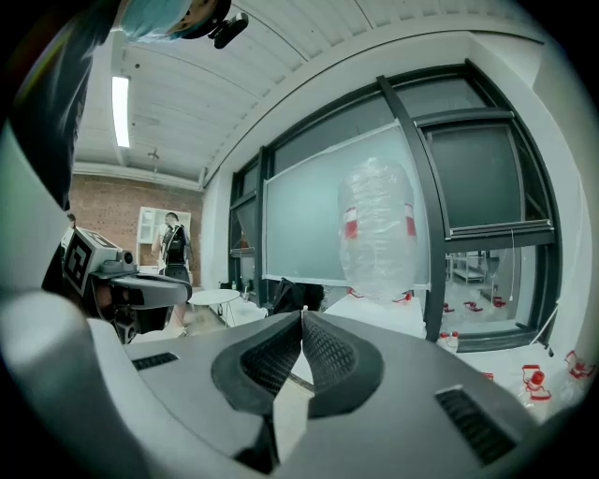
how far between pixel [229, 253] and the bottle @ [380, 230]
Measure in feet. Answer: 8.6
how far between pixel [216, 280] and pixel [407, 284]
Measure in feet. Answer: 9.0
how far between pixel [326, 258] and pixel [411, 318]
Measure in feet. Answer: 3.1
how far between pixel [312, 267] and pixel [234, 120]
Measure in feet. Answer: 8.1
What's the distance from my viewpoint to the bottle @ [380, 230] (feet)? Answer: 1.2
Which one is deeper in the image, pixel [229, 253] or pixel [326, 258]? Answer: pixel [229, 253]
